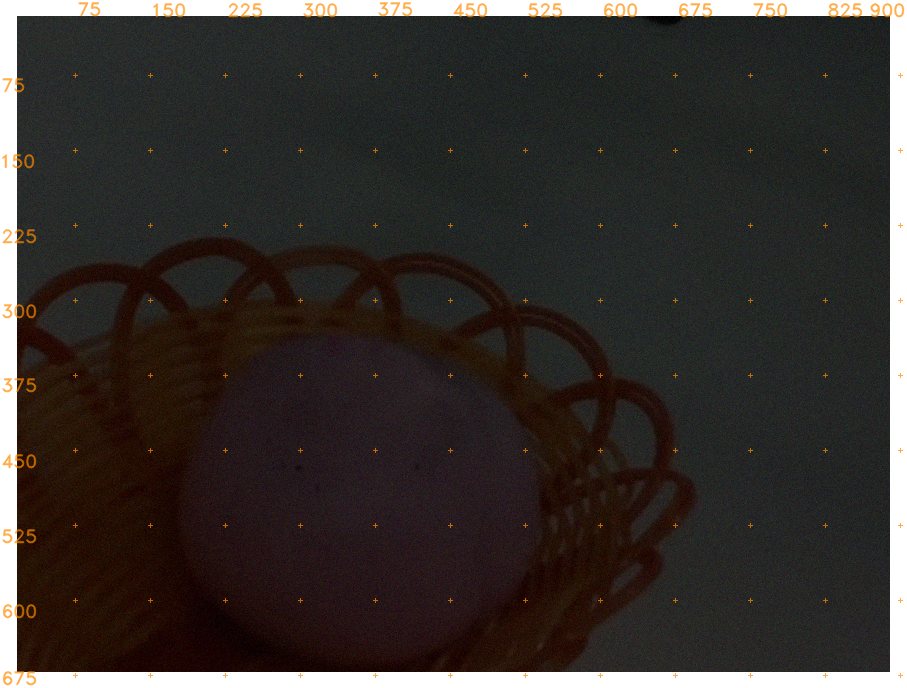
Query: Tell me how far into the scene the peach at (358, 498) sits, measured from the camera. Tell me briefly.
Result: Looks like 24.7 cm.
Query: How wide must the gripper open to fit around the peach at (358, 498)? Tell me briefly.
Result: Just about 6.2 cm.
